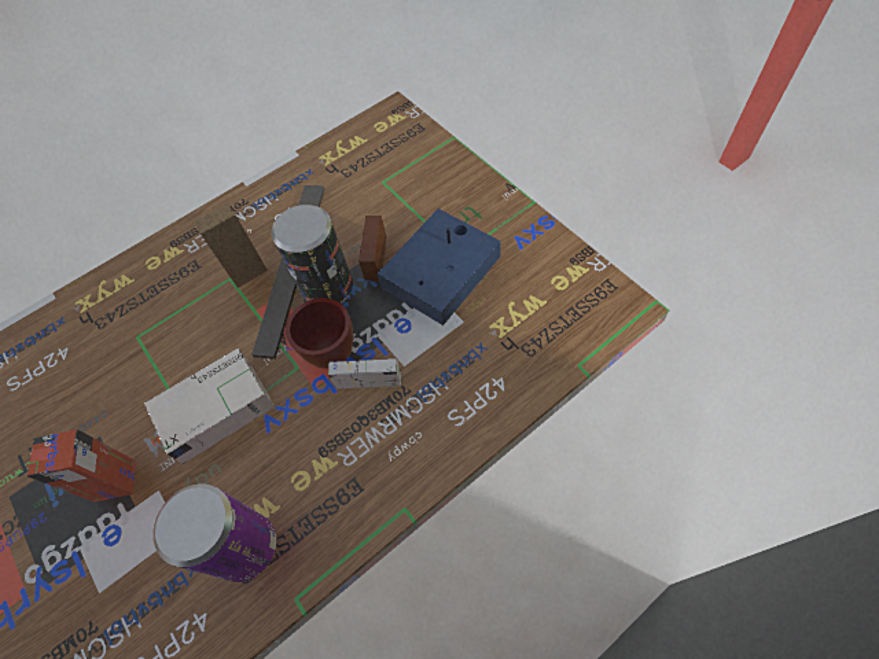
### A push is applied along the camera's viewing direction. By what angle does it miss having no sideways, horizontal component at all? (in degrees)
30°

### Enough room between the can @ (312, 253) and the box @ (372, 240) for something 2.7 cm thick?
no

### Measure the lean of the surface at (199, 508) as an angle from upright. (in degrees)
90°

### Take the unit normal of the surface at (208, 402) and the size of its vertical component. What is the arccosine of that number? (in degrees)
0°

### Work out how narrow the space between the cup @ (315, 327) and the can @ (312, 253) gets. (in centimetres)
1.6 cm

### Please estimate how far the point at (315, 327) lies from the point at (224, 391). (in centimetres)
12.6 cm

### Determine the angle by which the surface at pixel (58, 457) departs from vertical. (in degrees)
90°

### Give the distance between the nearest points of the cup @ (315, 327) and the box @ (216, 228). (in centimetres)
11.2 cm

